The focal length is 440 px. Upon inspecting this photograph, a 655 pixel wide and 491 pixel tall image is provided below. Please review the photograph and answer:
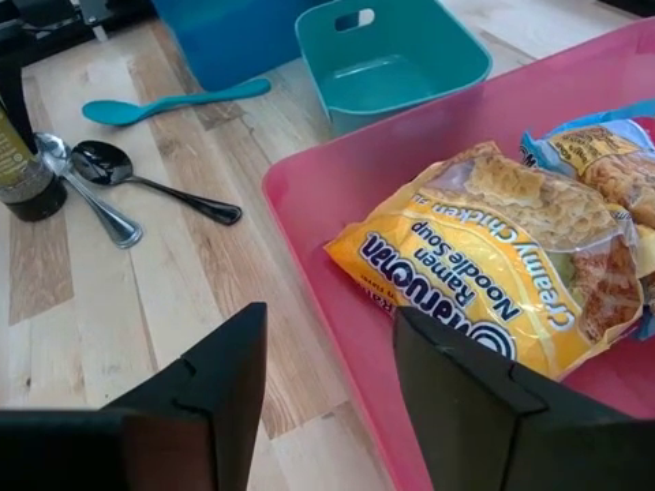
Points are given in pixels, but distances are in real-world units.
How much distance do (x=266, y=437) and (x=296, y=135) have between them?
0.230 meters

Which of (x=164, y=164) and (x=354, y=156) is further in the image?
(x=164, y=164)

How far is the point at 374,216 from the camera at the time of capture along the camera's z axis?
0.850 ft

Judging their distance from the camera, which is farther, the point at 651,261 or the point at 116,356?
the point at 116,356

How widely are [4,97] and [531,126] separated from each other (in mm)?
340

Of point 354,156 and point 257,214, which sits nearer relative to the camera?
point 354,156

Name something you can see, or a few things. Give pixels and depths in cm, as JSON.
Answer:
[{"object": "teal tub", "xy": [392, 62], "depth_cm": 38.9}, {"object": "yellow noodle packet", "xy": [489, 278], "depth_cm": 20.0}, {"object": "teal spoon", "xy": [168, 100], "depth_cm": 40.2}]

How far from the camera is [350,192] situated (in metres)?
0.266

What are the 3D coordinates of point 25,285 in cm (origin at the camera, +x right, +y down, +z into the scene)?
(-21.5, 2.9, 29.7)

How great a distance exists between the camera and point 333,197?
26.3 cm

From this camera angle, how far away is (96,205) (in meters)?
0.333

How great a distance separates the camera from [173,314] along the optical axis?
266 millimetres

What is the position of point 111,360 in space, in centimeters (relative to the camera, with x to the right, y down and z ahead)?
(-12.8, 6.8, 25.2)

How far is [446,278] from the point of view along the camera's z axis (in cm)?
20.7

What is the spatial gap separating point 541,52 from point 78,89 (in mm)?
452

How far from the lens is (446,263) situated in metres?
0.211

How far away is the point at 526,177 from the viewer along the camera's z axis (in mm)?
227

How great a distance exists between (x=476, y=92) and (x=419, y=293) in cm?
12.1
